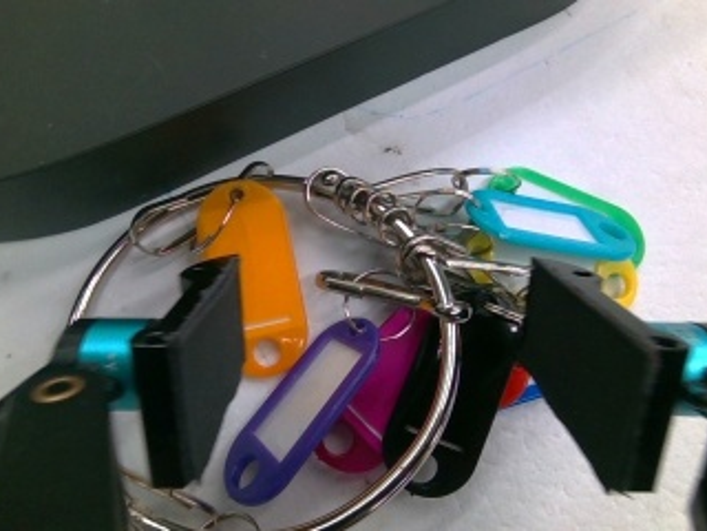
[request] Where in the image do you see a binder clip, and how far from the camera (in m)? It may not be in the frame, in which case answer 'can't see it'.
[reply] can't see it
[request] how far away is the blue tag at pixel (x=544, y=222) from point (x=299, y=164)
In m, please. Roughly is fine. Leave out the unit. It may not be in the frame, in which case answer 'can't see it'.
[reply] 0.07
[request] Camera-to-point (x=193, y=155) range (m)? Roughly is fine. Leave out the unit.
[reply] 0.12
[request] Tell me the distance from the viewpoint to point (x=283, y=202). In m, please. Roughly is fine. Leave out the unit.
[reply] 0.13
